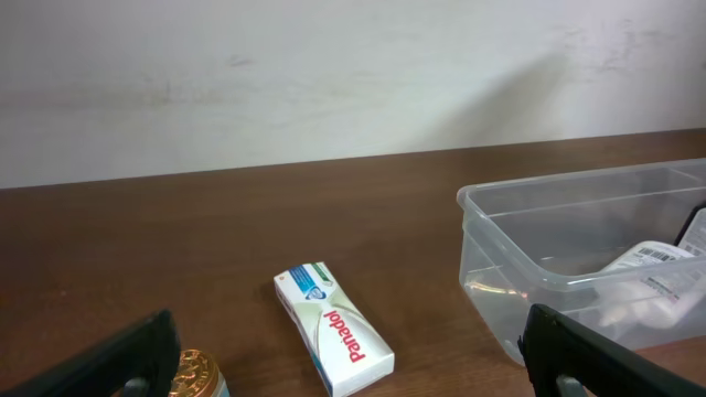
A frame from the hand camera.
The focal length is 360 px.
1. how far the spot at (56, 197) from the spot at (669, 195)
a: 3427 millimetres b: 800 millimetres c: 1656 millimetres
b
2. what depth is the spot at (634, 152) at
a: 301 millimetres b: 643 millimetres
b
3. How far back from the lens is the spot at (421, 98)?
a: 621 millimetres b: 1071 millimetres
a
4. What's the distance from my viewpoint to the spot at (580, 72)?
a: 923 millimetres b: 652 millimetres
b
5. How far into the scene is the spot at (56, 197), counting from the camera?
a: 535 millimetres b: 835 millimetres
a
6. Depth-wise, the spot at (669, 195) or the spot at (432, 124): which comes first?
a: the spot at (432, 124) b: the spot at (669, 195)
b
